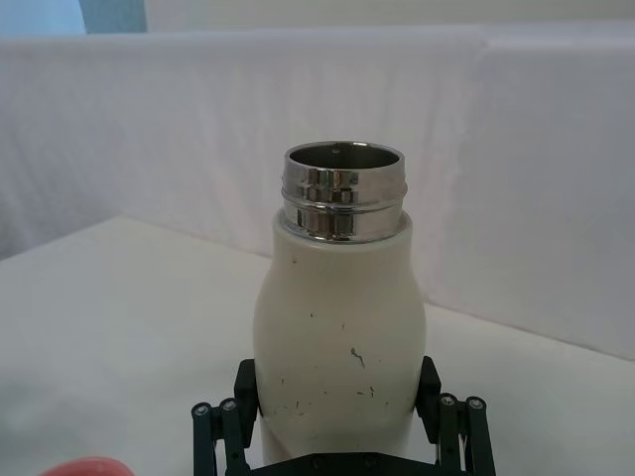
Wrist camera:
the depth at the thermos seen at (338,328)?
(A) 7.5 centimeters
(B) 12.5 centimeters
B
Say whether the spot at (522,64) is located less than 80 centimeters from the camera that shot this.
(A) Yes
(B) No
A
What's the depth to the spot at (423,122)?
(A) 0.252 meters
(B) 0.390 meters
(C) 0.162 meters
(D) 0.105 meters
B
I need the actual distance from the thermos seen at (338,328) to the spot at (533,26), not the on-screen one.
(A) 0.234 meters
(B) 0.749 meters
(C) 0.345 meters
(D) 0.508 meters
C
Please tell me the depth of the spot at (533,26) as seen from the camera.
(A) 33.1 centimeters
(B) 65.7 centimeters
A
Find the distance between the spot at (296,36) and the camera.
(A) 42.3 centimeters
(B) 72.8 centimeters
A
